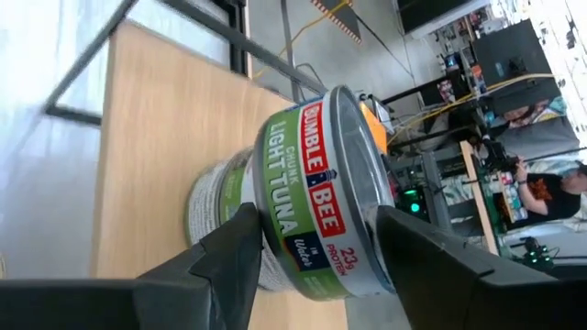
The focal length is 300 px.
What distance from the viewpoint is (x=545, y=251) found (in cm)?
250.8

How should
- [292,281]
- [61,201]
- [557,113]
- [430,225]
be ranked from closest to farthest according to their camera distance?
[430,225] < [292,281] < [61,201] < [557,113]

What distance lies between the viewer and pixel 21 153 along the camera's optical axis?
23.1 centimetres

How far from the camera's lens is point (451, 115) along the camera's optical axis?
2.501m

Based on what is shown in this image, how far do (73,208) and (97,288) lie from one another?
27.2 cm

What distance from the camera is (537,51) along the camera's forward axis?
2057 millimetres

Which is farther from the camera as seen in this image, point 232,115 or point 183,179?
point 232,115

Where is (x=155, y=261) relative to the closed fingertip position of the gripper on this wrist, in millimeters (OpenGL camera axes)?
(-81, -28, -37)

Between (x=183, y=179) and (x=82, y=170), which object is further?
(x=82, y=170)

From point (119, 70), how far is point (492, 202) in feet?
8.696

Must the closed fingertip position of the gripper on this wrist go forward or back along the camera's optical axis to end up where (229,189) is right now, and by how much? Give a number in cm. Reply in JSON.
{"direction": "forward", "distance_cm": 2.4}

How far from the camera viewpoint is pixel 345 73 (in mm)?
2691

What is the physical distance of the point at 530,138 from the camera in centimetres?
310.4

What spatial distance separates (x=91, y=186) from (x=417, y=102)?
372.6 cm

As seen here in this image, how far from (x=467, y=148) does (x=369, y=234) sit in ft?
8.124

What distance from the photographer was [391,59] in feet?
12.774

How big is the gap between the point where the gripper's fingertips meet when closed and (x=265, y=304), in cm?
11.5

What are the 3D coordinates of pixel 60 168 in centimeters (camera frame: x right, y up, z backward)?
(-20.1, -0.1, -24.8)

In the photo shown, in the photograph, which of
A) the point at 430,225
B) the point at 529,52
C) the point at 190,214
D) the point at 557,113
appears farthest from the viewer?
the point at 557,113

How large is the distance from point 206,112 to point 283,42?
6.692 feet

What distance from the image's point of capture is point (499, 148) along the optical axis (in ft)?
7.579

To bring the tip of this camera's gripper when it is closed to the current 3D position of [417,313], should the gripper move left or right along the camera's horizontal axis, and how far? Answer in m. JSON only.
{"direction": "right", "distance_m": 0.023}

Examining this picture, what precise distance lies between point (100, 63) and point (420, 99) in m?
3.634

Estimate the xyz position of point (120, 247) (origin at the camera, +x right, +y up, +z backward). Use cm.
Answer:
(-8.2, -3.7, -13.5)

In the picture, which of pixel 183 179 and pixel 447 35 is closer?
pixel 183 179

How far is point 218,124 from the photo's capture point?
19.9cm

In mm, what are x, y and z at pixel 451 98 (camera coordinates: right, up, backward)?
(1337, 595, -2579)
